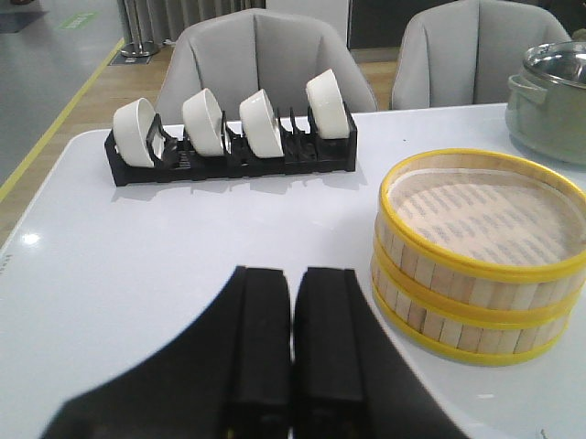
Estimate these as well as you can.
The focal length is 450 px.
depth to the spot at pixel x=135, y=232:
647 mm
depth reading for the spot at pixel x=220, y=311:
92 mm
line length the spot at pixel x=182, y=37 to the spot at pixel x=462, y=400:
902 mm
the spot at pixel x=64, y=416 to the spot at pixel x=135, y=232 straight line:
619 mm
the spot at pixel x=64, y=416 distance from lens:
61 mm
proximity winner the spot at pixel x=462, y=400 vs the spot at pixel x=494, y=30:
the spot at pixel x=462, y=400
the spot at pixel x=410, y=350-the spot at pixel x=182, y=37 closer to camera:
the spot at pixel x=410, y=350
